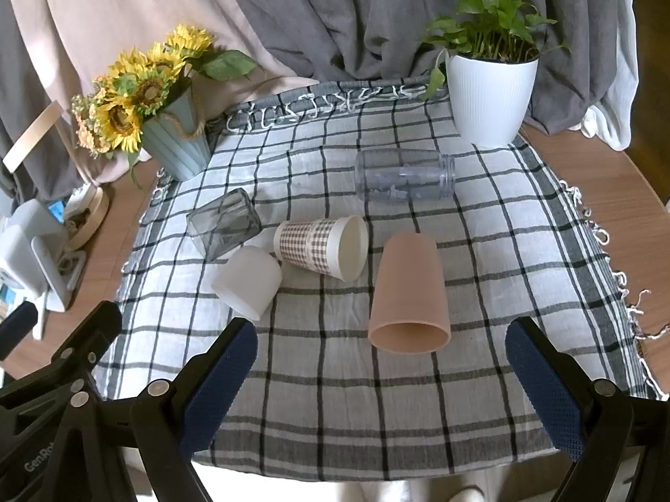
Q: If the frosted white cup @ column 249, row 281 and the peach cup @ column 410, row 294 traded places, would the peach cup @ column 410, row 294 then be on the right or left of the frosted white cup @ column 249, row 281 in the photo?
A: Left
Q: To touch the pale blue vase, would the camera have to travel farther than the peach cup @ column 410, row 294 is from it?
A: Yes
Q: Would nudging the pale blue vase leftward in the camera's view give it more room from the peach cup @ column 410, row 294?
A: Yes
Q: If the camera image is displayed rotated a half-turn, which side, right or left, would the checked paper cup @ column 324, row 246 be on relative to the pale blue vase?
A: Left
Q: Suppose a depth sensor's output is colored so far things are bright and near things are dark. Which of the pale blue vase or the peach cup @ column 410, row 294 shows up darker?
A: The peach cup
